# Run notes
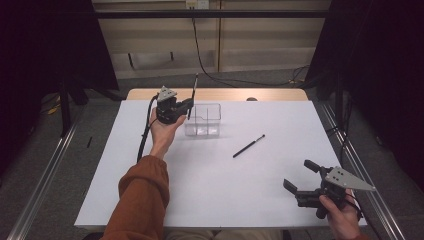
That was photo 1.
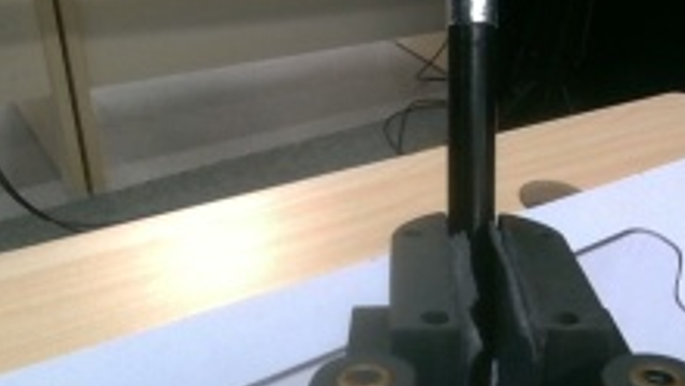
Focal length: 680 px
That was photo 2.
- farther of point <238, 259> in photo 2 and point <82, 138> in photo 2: Point <82, 138> in photo 2.
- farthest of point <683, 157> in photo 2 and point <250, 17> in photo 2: Point <250, 17> in photo 2.
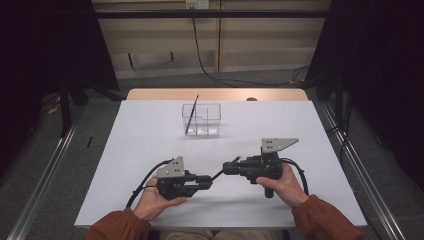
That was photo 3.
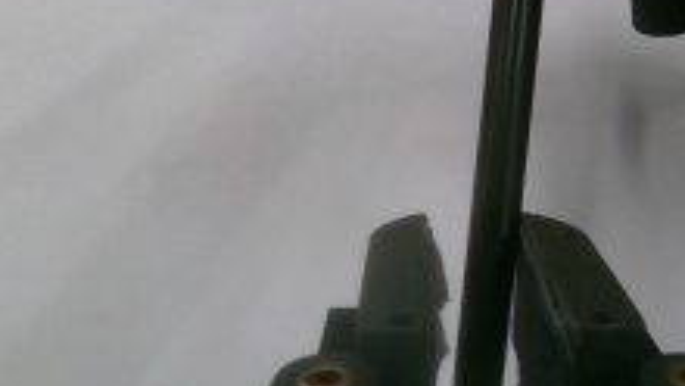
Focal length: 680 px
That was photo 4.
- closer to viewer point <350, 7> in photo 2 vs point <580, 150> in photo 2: Point <580, 150> in photo 2.
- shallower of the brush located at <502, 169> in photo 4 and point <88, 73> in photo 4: The brush located at <502, 169> in photo 4.
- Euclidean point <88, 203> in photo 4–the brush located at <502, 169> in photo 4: 18.6 centimeters.
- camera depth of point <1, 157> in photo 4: 26.3 centimeters.
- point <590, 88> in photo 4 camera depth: 33.6 centimeters.
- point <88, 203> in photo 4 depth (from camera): 24.4 centimeters.
